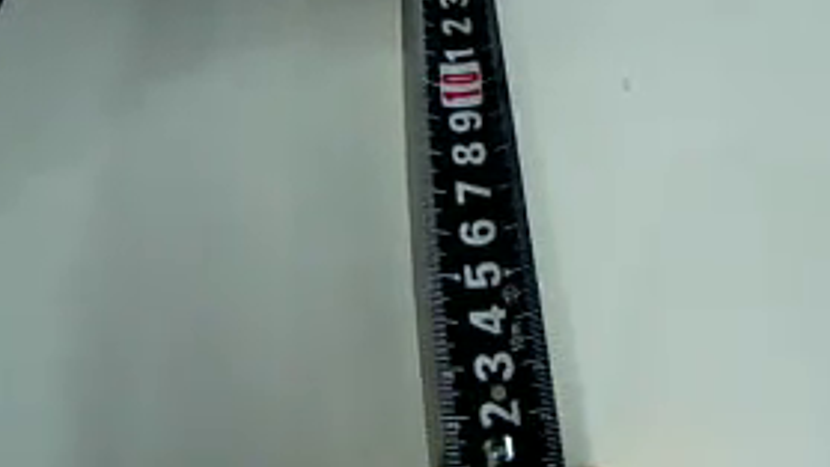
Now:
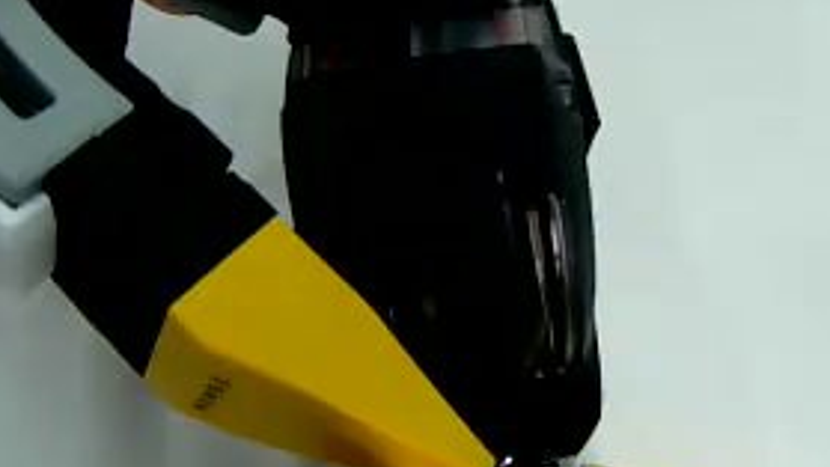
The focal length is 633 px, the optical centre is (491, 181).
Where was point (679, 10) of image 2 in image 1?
out of view
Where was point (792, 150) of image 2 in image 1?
out of view
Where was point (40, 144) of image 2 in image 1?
out of view
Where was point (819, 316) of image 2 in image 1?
out of view
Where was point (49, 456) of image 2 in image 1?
out of view
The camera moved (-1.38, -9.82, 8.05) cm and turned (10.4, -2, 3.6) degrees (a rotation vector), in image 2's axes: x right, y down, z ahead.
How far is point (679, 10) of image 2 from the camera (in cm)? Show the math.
Same point in image 1: out of view, so can't triangulate
Depth by eye: about 21.0 cm
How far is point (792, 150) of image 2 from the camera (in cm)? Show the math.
Same point in image 1: out of view, so can't triangulate
Depth by eye: about 17.0 cm
